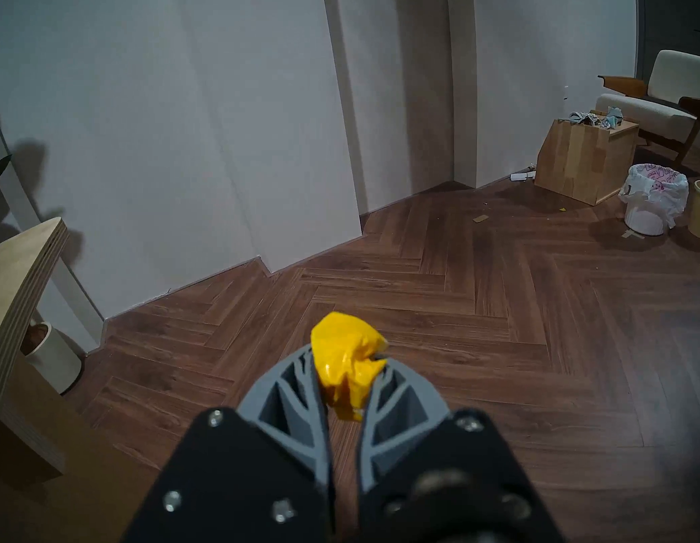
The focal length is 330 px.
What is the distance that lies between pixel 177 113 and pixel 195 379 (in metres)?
1.001

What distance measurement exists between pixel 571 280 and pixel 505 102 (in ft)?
3.788

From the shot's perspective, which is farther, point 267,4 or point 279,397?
point 267,4

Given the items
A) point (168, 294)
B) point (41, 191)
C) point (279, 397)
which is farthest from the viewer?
point (168, 294)

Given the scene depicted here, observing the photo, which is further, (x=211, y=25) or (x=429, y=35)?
(x=429, y=35)

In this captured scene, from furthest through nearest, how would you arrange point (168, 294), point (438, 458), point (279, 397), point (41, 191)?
point (168, 294) > point (41, 191) > point (279, 397) > point (438, 458)

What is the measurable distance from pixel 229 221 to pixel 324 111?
2.150 feet

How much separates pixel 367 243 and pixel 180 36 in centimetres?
115.1

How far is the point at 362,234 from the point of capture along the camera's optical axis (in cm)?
165.5

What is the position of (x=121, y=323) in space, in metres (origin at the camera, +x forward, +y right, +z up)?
(1.373, -1.022, -0.235)

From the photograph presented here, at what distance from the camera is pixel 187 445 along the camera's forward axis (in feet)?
0.232

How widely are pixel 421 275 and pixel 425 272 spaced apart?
30mm

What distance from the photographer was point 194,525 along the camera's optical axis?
0.054m

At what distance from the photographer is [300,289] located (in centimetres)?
137.0

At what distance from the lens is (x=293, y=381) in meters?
0.099

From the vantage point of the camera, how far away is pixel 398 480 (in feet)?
0.207

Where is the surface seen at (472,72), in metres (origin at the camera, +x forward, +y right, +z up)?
(1.559, 0.634, 1.022)

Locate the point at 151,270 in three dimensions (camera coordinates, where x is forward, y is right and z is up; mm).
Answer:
(1422, -900, 1)

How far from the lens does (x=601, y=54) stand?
2290mm

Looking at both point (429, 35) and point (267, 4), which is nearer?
point (267, 4)

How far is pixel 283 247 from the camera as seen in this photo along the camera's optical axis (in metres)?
1.478

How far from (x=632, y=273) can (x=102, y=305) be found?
7.282 ft

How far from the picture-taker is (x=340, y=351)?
108mm
